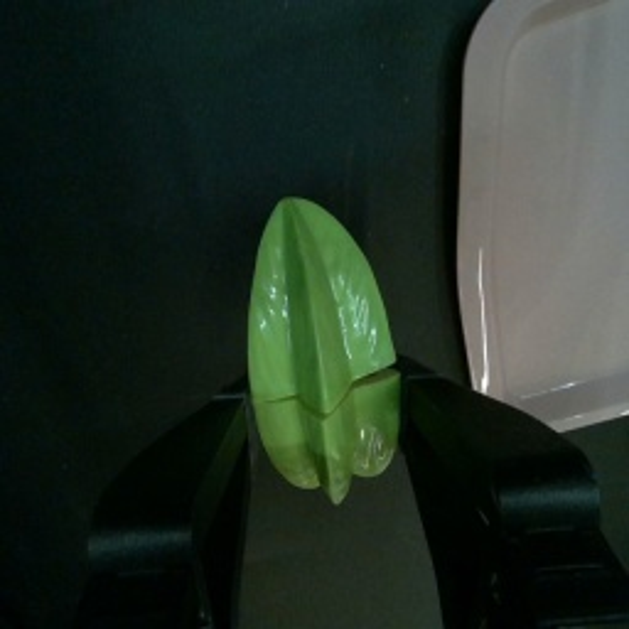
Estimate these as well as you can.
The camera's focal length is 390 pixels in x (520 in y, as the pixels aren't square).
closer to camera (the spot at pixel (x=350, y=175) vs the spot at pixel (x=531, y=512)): the spot at pixel (x=531, y=512)
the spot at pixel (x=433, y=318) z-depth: 17.2 centimetres
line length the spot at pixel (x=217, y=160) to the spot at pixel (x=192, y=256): 3.2 centimetres
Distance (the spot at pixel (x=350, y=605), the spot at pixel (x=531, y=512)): 20.3 centimetres
